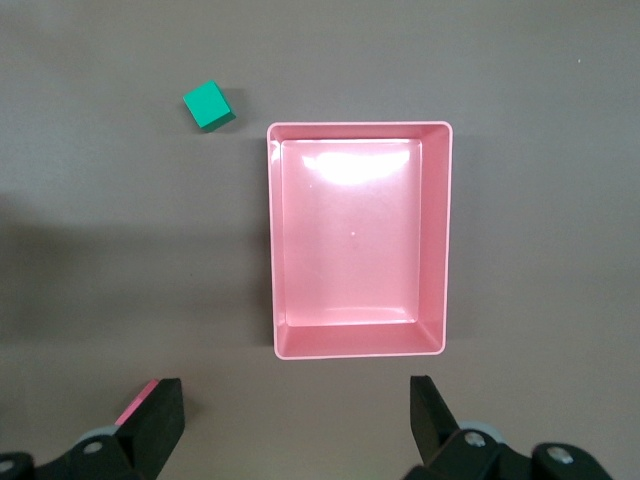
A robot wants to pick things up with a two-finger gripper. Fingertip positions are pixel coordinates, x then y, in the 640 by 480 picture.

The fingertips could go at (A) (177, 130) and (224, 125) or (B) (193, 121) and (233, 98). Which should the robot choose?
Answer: B

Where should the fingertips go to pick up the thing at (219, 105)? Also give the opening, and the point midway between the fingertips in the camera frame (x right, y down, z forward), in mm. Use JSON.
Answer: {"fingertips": [[191, 120], [233, 95]], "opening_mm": 72, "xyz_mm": [-160, -195, 562]}

